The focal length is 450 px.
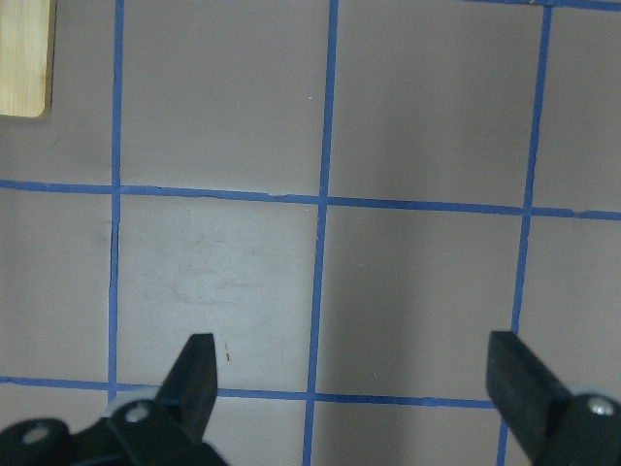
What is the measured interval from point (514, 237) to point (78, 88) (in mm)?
528

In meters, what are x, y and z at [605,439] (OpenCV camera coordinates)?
(0.056, 0.040, 0.087)

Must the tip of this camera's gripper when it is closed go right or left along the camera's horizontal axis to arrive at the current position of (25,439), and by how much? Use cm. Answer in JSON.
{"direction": "left", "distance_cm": 7.0}

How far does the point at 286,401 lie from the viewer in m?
0.547

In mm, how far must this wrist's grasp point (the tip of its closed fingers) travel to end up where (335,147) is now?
384

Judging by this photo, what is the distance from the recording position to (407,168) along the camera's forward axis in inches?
20.58

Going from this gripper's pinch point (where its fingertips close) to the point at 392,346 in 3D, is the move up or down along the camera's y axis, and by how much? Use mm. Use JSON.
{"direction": "down", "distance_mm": 98}

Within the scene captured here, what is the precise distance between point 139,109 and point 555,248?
50.7 cm

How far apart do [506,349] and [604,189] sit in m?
0.495

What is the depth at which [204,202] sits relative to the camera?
0.523 meters

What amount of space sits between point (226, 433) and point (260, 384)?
0.074 metres

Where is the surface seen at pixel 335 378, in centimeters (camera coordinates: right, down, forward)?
(2.0, 17.6, 54.5)

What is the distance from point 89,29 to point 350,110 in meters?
0.304

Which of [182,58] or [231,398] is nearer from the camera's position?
[182,58]

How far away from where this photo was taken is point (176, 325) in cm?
53.6

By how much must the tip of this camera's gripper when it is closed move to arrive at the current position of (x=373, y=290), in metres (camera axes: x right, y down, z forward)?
(0.053, 0.031, 0.376)

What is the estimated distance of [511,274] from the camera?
1.759 ft

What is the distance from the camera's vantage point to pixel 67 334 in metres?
0.535

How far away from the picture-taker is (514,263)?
0.535m

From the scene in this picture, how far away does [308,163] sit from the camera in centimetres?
52.0

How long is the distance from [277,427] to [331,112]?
380 mm

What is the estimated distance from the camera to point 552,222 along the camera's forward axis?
0.531 metres

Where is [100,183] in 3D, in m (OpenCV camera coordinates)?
(-0.250, -0.054, 0.519)
